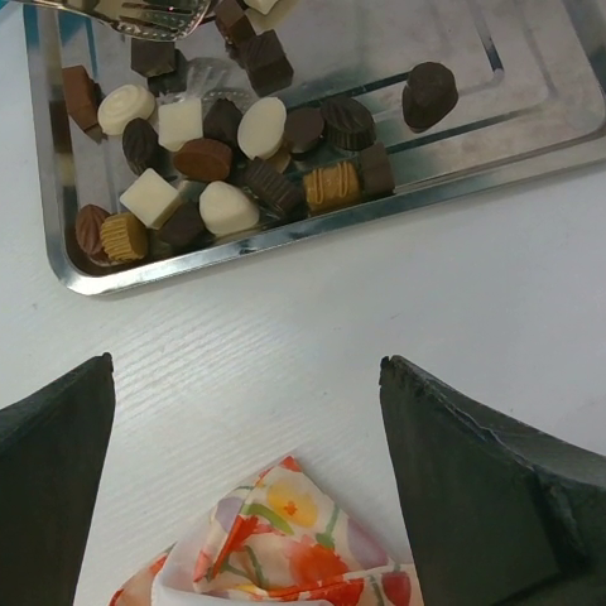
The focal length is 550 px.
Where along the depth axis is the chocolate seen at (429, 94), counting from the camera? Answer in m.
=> Estimated at 0.299 m.
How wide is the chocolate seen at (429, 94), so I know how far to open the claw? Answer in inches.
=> About 1.2 in across.
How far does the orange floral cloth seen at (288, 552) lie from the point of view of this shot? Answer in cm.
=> Its depth is about 26.2 cm.
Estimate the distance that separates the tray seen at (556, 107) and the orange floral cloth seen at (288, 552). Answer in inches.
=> I get 10.8 in.
